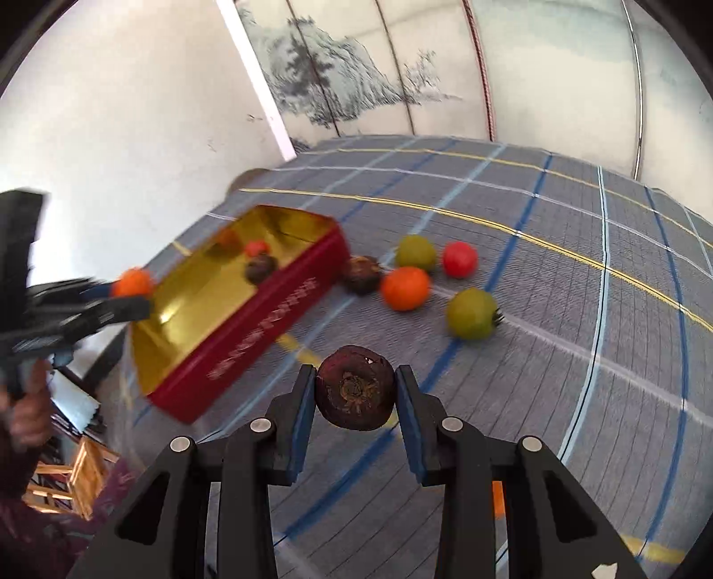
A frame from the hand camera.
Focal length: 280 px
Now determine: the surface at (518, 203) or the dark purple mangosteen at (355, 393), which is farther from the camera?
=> surface at (518, 203)
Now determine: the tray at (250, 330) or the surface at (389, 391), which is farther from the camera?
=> tray at (250, 330)
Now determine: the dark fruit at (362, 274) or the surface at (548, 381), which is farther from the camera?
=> dark fruit at (362, 274)
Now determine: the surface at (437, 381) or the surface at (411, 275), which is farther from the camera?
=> surface at (411, 275)
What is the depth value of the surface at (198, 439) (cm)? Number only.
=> 17.8
